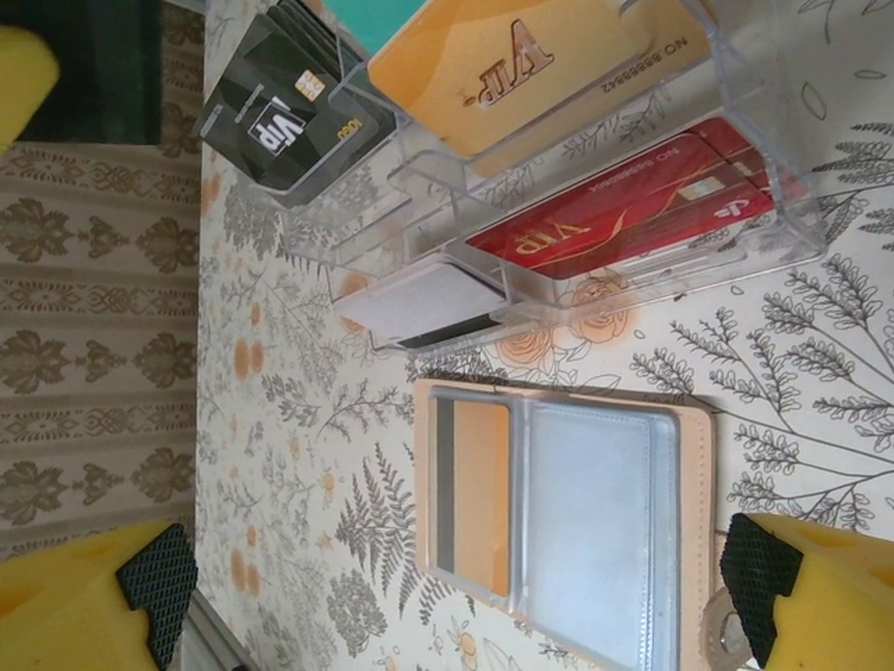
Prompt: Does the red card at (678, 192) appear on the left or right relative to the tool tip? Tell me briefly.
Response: To reach the red card at (678, 192), the hand has to go right.

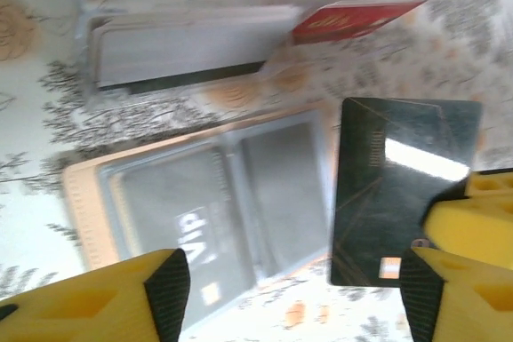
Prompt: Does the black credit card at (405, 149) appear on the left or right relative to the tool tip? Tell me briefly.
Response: To reach the black credit card at (405, 149), the hand has to go right.

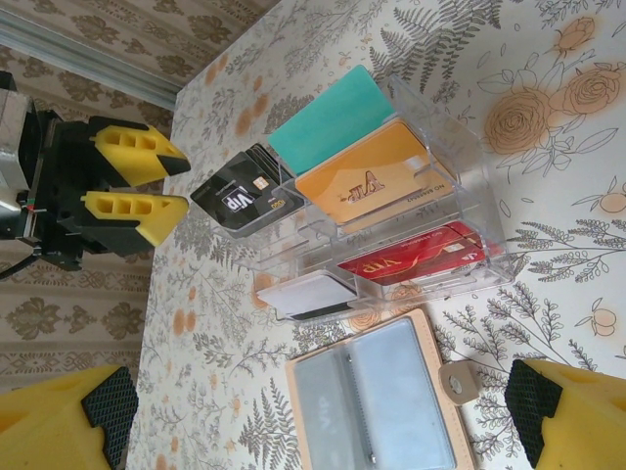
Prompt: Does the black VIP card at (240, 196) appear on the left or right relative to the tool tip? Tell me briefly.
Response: To reach the black VIP card at (240, 196), the hand has to go left.

